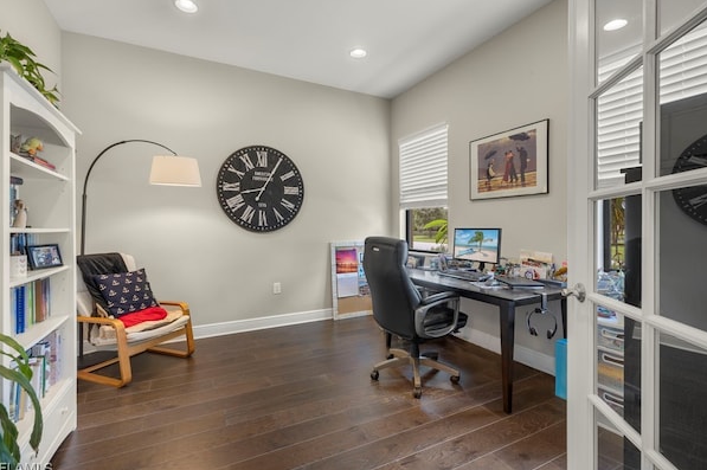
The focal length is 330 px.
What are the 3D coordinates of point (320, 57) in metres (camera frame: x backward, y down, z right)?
(-3.23, -1.77, -0.33)

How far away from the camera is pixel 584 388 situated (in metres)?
1.09

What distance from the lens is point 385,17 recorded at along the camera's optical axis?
2.59 m

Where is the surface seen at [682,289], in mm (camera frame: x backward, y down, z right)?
(-747, 123, 743)

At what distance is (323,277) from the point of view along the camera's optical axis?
395cm

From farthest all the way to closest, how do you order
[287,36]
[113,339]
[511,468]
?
[287,36] → [113,339] → [511,468]

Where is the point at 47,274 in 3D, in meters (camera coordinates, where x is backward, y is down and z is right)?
(-1.57, 0.19, -1.48)

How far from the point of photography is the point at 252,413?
2.01 m

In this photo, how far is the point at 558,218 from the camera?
2.43m

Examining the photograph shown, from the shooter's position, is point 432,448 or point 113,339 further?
point 113,339

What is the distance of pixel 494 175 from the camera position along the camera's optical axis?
2.90 metres

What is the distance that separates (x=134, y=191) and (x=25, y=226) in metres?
1.52

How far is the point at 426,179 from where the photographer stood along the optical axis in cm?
377

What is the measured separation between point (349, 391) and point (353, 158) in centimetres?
277

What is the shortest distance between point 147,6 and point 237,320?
287 cm

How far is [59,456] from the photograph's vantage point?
1624mm

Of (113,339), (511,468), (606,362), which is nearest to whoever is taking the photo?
(606,362)

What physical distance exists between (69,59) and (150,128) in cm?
78

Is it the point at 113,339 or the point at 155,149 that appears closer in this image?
the point at 113,339

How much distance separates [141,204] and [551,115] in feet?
11.8

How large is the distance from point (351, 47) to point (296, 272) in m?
2.41

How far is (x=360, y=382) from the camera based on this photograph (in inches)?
93.7

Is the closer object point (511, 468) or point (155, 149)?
point (511, 468)
